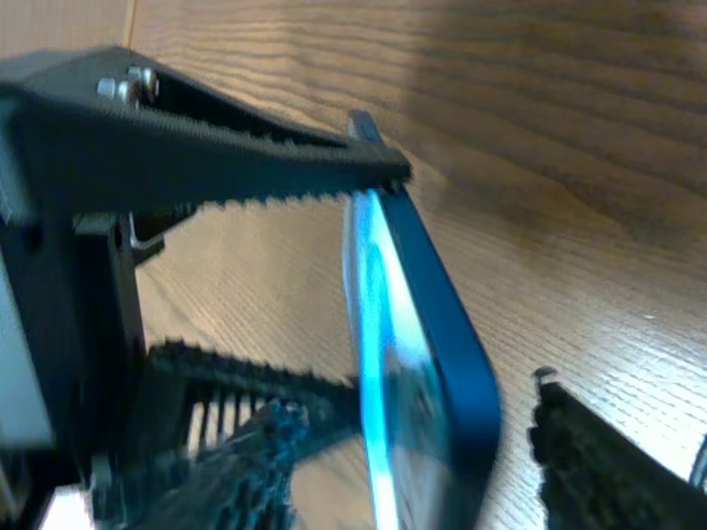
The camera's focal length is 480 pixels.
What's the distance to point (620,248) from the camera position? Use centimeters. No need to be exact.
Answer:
17 centimetres
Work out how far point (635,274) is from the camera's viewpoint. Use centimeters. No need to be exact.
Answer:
16 centimetres
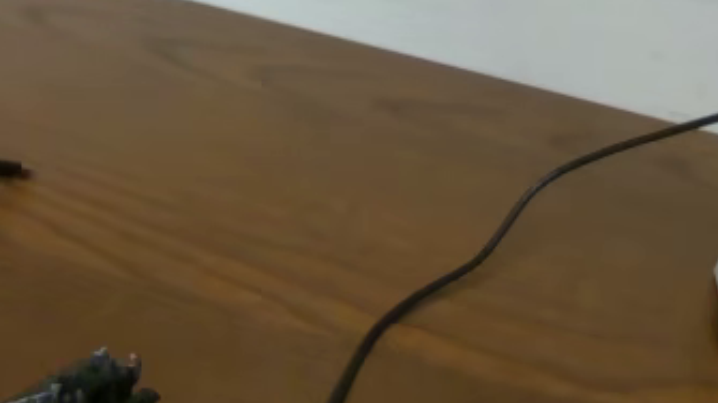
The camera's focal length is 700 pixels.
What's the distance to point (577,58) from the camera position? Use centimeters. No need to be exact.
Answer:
57 centimetres
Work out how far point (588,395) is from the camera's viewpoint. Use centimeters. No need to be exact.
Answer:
32 centimetres
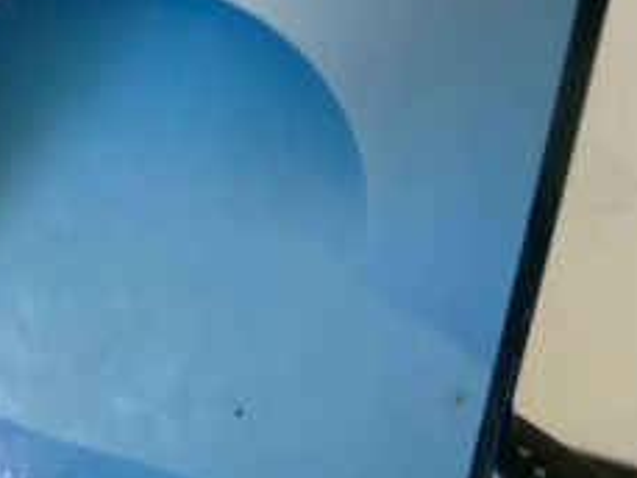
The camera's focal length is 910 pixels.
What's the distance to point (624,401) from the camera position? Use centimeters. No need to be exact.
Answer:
80 centimetres
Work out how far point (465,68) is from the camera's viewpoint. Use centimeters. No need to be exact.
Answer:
8 centimetres
